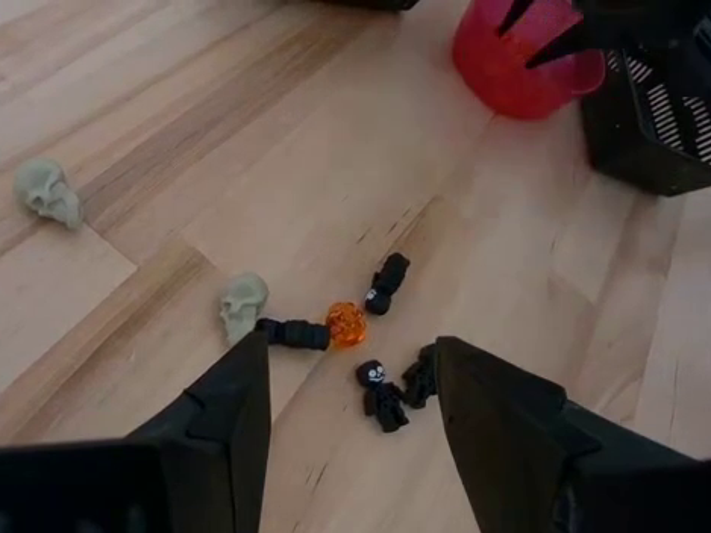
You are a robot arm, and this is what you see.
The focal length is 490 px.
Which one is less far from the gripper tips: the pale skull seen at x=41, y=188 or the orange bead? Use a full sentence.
Comparing the pale skull seen at x=41, y=188 with the orange bead, the fingertips are nearer to the orange bead.

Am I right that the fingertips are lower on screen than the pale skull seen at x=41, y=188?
Yes.

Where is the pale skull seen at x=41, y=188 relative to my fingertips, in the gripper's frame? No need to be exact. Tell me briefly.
It's 13 centimeters left, 2 centimeters up and 11 centimeters forward.

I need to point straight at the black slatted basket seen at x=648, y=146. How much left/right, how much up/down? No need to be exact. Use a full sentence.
Aligning the claw with the black slatted basket in the end effector's frame takes 22 centimeters right and 2 centimeters up.

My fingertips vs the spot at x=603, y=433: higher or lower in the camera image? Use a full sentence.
In the camera image, the fingertips appear higher than the spot at x=603, y=433.

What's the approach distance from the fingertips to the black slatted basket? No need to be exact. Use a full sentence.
Projected onto the approach axis, the distance from the fingertips to the black slatted basket comes to 27 centimeters.

